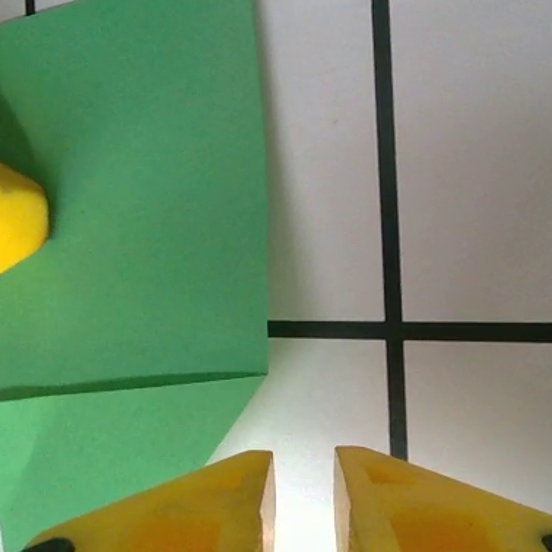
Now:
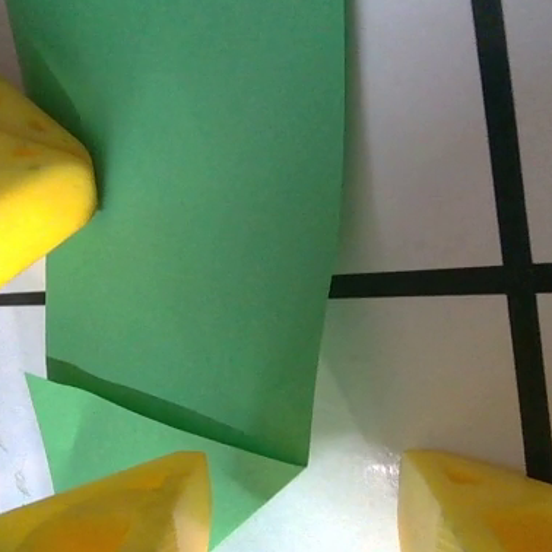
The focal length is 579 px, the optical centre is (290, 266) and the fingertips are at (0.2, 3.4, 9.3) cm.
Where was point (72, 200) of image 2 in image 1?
[32, 225]
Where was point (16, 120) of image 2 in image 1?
out of view
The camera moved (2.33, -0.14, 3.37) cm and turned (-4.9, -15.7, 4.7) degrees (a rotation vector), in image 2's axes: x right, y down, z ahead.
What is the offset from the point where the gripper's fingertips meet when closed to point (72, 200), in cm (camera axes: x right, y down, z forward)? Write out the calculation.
In image 1: (32, 225)
Lens distortion: small
Corrected for the turn = (32, 225) rotated by (4.9, 15.7, -4.7) degrees = (200, 193)
Parallax in x = 200 - 72 = 128 px
Pixels from centre = 200 - 290 = -90 px
Depth = (focal length * move right - pixels from centre * move ahead) / parallax = (579 * 2.33 - (-90) * 3.37) / 128 = (1349.07 - (-303.3)) / 128 = 1652.37 / 128 = 12.9 cm
Right of the camera = (x - centre x) * depth / focal length = (72 - 290) * 12.9 / 579 = -4.9 cm
Down from the camera = (y - centre y) * depth / focal length = (200 - 266) * 12.9 / 579 = -1.5 cm
From the fingertips = (right, down, depth) - fingertips = (-4.9, -1.5, 12.9) - (0.2, 3.4, 9.3) = (-5.1, -4.9, 3.6) cm
Between the fingers? no
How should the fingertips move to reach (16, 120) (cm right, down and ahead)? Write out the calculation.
In image 1: out of view, so can't triangulate
Depth ≈ 12.7 cm
Right of the camera = (x - centre x) * depth / focal length = (16 - 290) * 12.7 / 579 = -6.0 cm
Down from the camera = (y - centre y) * depth / focal length = (120 - 266) * 12.7 / 579 = -3.2 cm
From the fingertips = (right, down, depth) - fingertips = (-6.0, -3.2, 12.7) - (0.2, 3.4, 9.3) = (-6.2, -6.6, 3.4) cm
Between the fingers? no
